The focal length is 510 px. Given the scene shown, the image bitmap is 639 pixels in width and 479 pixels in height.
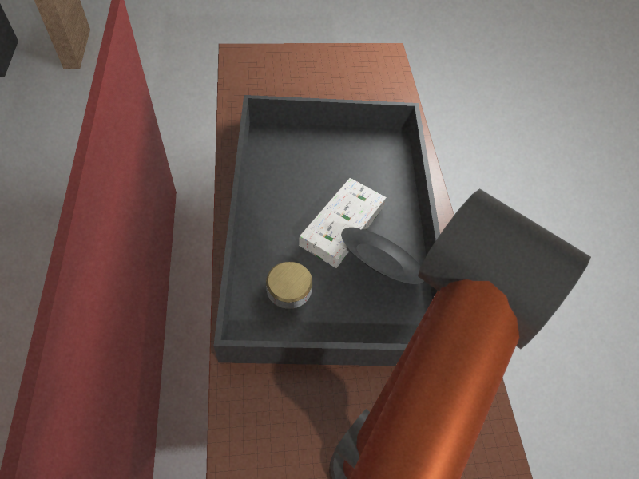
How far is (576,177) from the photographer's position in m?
2.042

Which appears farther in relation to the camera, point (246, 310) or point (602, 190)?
point (602, 190)

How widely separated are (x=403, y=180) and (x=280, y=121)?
0.323 m

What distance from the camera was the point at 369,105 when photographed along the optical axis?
3.807 ft

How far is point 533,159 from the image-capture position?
6.840 ft

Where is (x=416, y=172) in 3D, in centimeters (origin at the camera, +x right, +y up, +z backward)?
(21.5, 14.9, -112.3)

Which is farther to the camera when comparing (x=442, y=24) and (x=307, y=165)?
(x=442, y=24)

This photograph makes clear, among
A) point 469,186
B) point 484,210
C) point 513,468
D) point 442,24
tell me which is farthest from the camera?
point 442,24

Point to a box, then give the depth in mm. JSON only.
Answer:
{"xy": [340, 216], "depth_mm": 1016}

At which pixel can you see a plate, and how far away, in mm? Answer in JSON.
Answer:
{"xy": [382, 255], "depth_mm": 971}

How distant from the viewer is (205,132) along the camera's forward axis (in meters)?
2.054

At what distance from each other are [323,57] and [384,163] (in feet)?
1.319

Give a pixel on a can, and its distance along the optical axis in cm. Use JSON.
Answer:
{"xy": [289, 285], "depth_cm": 92.3}

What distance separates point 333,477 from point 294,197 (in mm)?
556

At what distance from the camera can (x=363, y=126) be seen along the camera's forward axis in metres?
1.213

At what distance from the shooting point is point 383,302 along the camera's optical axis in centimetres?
95.4

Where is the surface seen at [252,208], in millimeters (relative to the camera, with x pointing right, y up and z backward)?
(-139, 64, -1059)

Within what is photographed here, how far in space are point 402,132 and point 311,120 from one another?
0.220 metres

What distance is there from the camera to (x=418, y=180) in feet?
3.605

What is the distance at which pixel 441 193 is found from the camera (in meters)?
1.117
